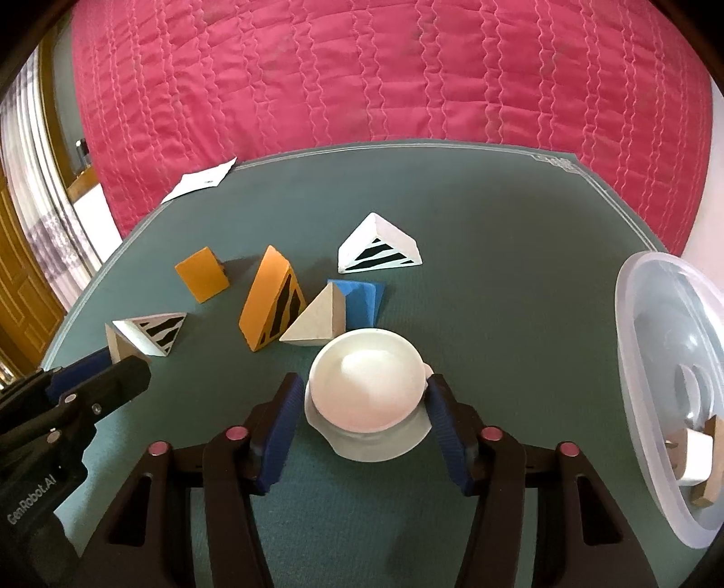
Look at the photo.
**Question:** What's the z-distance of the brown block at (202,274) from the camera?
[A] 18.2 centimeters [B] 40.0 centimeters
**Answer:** [A] 18.2 centimeters

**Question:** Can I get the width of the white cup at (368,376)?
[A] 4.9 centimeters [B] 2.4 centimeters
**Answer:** [A] 4.9 centimeters

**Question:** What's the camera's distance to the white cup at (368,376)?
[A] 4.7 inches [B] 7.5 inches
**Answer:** [A] 4.7 inches

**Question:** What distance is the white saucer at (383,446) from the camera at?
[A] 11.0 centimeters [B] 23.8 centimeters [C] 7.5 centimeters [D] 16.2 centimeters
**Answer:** [A] 11.0 centimeters

